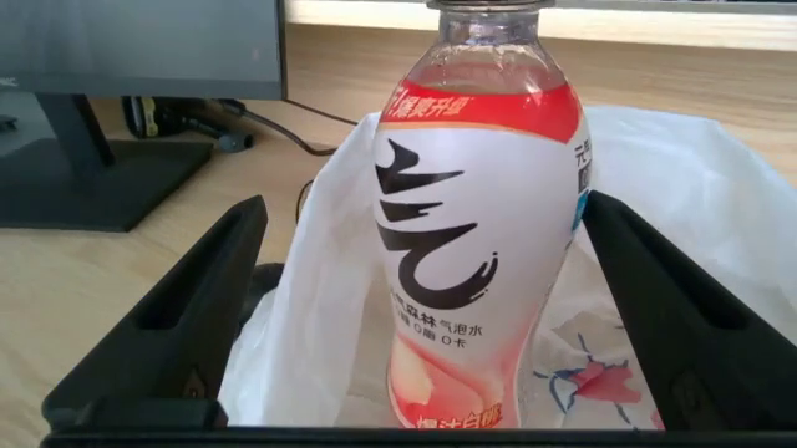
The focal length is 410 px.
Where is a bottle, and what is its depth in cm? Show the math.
Pixel: (480, 249)
Edge pixels: (374, 214), (582, 214)
Size in pixels = 582 − 374 = 208 px
True size ≈ 6.0 cm
Distance from the camera = focal length × true size / size in pixels = 410 × 6.0 / 208 = 11.8 cm
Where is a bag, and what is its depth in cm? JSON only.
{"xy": [316, 336], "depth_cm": 17.3}
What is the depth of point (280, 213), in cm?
40.1
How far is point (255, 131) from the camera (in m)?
0.55
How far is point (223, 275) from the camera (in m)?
0.09
